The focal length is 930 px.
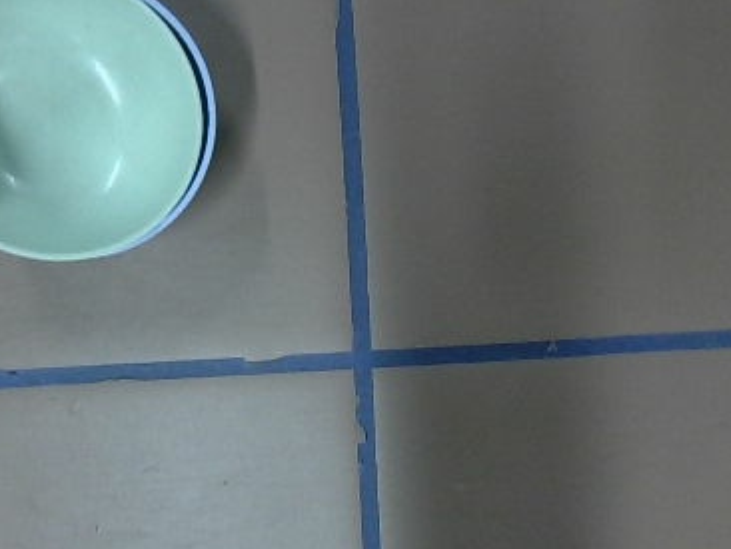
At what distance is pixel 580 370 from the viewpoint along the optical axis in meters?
0.502

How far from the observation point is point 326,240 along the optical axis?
19.59 inches

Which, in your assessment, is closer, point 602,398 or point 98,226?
point 98,226

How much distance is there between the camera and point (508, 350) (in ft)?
1.645

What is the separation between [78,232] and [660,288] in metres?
0.304

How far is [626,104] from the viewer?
49.5 centimetres

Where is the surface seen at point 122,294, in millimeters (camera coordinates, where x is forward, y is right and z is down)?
(499, -131, 11)

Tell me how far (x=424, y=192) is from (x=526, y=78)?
0.079 m

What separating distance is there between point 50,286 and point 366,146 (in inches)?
7.34

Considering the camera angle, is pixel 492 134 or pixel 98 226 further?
pixel 492 134

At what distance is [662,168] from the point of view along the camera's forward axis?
0.497 metres

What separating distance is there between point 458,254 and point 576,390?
0.321 feet

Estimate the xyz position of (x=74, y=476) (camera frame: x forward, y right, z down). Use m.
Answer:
(0.503, -0.161, 0.111)

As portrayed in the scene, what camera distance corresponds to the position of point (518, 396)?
0.502 meters

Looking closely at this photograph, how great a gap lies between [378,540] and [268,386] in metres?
0.105

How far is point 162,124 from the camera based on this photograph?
468 mm

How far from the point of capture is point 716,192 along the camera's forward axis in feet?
1.632

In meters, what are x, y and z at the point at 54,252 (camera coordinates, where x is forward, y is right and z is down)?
(0.428, -0.144, -0.010)

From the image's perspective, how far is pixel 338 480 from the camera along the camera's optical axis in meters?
0.504

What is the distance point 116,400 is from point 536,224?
24.6 cm
